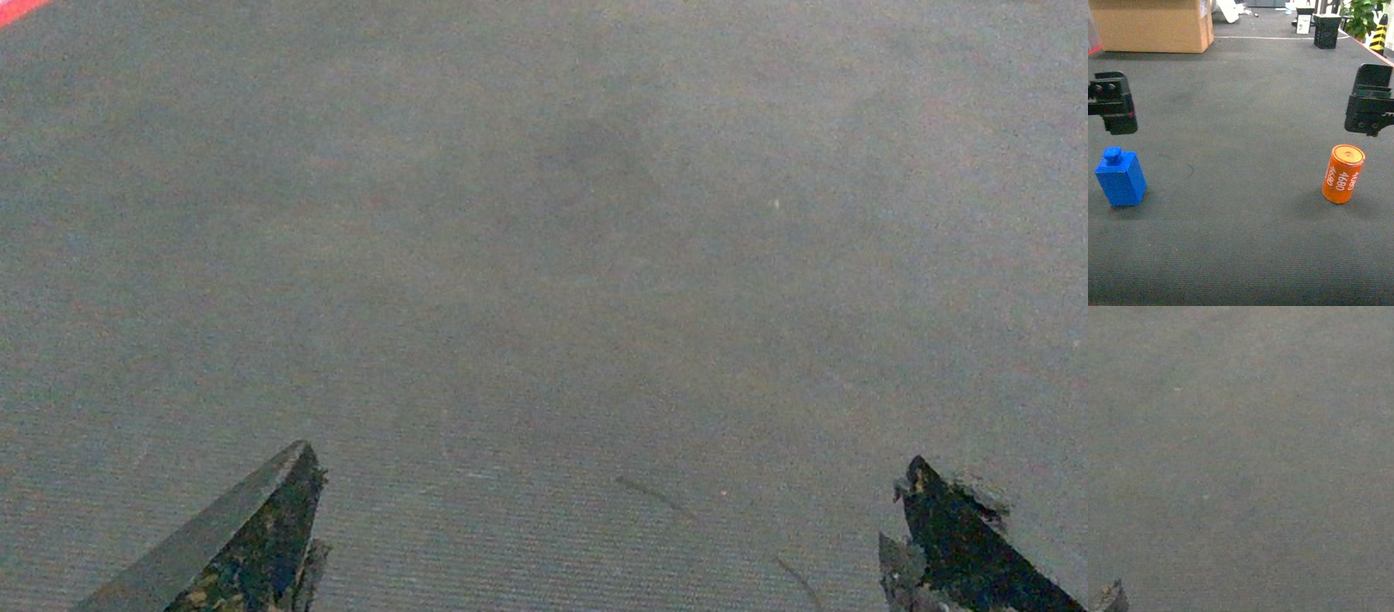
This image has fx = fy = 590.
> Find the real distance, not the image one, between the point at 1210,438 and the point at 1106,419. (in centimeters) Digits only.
9.8
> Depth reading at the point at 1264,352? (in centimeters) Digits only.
56.3
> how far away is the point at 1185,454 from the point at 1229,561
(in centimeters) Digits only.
11.9
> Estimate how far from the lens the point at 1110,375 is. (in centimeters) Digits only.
56.3
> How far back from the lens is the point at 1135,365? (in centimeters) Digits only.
57.3
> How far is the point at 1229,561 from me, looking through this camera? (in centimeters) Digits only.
35.0
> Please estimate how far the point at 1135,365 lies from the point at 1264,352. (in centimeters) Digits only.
12.3
